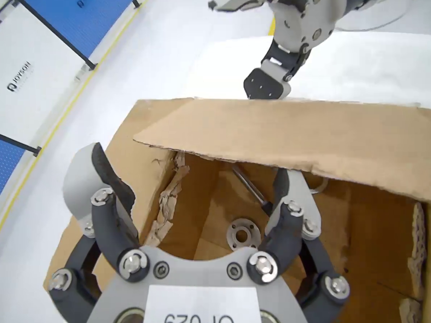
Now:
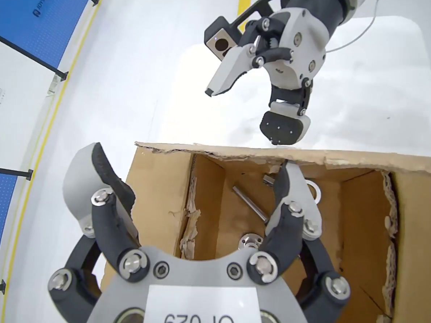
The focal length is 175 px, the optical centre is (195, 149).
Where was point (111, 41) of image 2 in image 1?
[143, 42]
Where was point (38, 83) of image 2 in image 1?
[67, 66]
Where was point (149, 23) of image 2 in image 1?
[182, 31]
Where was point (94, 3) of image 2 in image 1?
[136, 7]
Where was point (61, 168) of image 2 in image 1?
[68, 150]
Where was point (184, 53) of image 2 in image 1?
[209, 48]
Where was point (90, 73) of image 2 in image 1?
[117, 67]
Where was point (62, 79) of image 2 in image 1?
[90, 69]
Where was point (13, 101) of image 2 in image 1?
[39, 79]
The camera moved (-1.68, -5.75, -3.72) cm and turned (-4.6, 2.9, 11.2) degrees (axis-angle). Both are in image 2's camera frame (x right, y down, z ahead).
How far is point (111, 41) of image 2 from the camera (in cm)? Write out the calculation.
In image 1: (143, 42)
Lens distortion: small
Corrected for the turn = (143, 42) rotated by (4.6, -2.9, -11.2) degrees = (107, 34)
Shift in y = 34 - 41 = -7 px, too small to triangulate
Depth ~ 213.1 cm
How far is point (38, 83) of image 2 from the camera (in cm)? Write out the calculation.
In image 1: (67, 66)
Lens distortion: too large to triangulate
Depth ~ 214.4 cm
